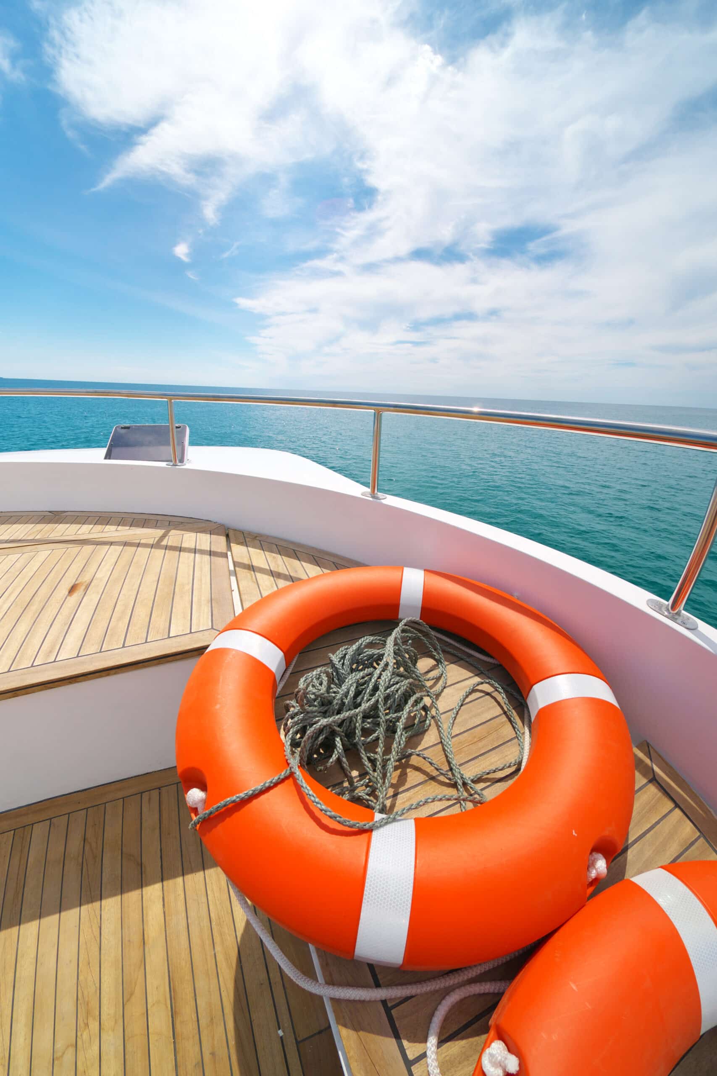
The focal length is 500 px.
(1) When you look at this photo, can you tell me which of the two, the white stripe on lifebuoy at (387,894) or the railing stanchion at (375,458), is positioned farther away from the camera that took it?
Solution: The more distant is the railing stanchion.
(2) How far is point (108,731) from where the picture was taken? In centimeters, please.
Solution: Roughly 121.7 cm from the viewpoint.
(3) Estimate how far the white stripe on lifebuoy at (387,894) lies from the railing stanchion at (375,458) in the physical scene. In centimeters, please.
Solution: Just about 106.7 cm.
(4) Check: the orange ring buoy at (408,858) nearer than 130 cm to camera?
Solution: yes
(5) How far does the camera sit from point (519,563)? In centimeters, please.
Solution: Roughly 128.3 cm from the viewpoint.
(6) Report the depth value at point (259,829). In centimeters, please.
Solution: Point (259,829) sits about 74.1 cm away.
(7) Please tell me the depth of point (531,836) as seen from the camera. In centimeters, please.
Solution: I'd estimate 71.6 cm.
